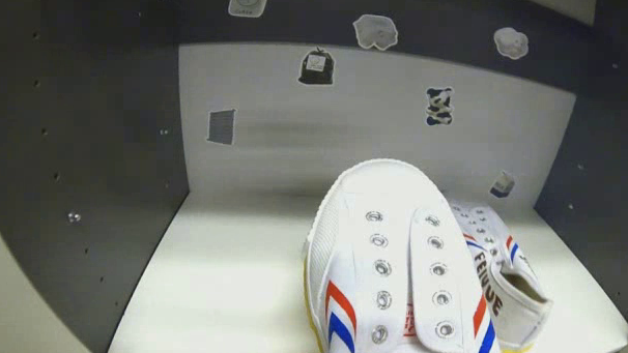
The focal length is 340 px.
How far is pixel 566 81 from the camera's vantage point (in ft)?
1.016

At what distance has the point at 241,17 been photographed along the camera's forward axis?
0.295m

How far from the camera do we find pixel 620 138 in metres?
0.258

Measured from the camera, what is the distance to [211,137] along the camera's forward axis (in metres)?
0.366

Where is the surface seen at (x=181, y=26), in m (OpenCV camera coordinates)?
(-0.142, -0.182, 0.299)

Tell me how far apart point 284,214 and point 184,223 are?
11.7 centimetres

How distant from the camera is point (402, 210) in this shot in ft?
0.565

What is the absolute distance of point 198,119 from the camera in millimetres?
355

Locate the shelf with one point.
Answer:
(215, 294)

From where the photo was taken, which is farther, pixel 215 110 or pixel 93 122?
pixel 215 110

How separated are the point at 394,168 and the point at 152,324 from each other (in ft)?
0.762

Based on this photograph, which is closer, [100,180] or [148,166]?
[100,180]

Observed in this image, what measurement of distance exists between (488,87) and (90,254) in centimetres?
41.7

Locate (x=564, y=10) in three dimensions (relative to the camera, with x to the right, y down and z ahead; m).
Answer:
(0.280, -0.231, 0.256)

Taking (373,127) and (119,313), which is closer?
(119,313)

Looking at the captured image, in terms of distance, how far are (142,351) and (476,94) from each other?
1.402 feet

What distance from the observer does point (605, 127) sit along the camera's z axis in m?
0.282

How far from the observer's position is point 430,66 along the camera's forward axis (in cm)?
31.6
